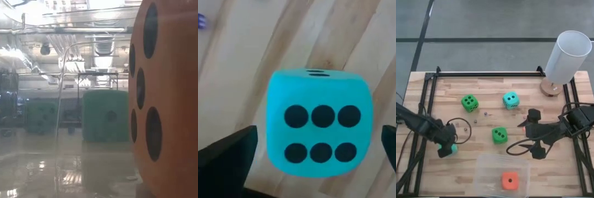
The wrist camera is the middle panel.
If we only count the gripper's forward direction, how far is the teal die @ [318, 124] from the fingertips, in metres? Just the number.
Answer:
0.017
